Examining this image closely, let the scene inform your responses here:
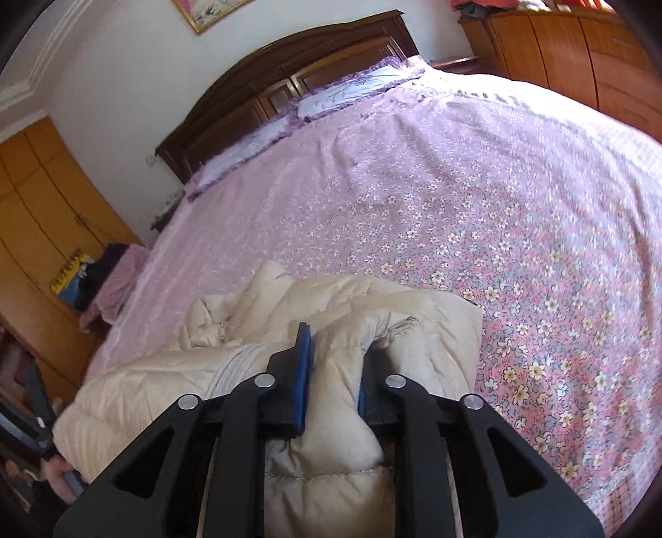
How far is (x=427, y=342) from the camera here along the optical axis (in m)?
0.11

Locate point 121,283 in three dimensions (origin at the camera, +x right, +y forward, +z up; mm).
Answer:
(-1373, 1289, -81)

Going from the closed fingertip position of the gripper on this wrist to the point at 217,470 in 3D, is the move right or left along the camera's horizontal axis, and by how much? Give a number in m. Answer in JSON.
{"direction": "left", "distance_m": 0.027}

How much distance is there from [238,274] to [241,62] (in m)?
1.70

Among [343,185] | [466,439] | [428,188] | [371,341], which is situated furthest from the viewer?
[343,185]

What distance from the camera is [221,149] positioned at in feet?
5.13

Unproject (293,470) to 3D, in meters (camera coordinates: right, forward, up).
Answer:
(-0.013, 0.071, -0.072)

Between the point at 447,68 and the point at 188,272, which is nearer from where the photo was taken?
the point at 188,272

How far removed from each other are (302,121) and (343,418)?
133.0 cm

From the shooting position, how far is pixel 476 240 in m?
0.22

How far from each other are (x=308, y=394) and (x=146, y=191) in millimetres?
2455

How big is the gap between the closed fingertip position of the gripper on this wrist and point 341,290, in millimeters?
81

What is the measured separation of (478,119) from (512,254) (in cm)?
39.7

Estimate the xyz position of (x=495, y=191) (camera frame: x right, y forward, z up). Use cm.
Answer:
(20.0, 25.1, 9.6)

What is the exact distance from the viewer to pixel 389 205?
1.081ft

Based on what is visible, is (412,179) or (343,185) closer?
(412,179)

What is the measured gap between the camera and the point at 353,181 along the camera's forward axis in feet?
1.41

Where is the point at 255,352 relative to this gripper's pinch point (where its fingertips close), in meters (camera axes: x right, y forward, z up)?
(-0.048, 0.023, -0.015)

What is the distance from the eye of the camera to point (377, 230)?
0.30 meters

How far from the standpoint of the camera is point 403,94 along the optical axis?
2.605 ft

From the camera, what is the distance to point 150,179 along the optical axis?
171.4 centimetres

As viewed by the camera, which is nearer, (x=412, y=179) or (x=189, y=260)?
(x=412, y=179)

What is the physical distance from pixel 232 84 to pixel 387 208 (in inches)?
68.40

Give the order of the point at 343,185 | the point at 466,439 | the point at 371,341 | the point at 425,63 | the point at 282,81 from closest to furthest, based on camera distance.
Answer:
the point at 466,439 < the point at 371,341 < the point at 343,185 < the point at 425,63 < the point at 282,81

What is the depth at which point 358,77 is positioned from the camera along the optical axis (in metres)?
1.20

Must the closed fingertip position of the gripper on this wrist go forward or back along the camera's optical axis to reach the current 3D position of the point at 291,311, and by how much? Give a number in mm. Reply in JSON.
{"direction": "forward", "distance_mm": 83}

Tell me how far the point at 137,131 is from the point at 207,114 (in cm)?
68.5
